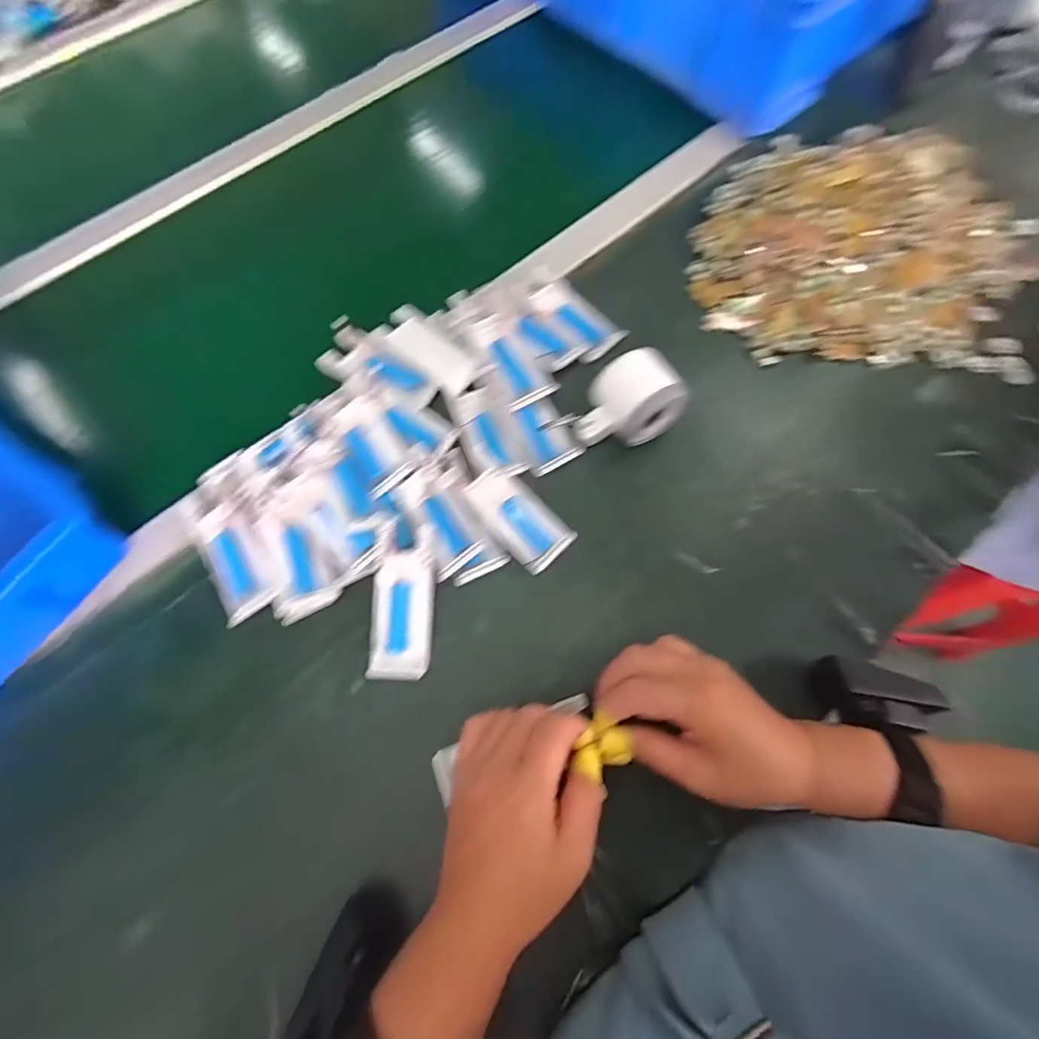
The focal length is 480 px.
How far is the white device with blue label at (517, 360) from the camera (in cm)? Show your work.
Edge pixels: (482, 319), (538, 400)
Physical size: about 8.4 cm
Apparent size = sqrt((538 - 482)^2 + (400 - 319)^2) = 98 px
Distance = focal length * physical size / apparent size = 480 * 8.4 / 98 = 41.1 cm
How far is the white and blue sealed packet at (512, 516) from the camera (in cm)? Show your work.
Edge pixels: (476, 478), (556, 558)
Physical size: about 8.8 cm
Apparent size = sqrt((556 - 476)^2 + (558 - 478)^2) = 113 px
Distance = focal length * physical size / apparent size = 480 * 8.8 / 113 = 37.4 cm
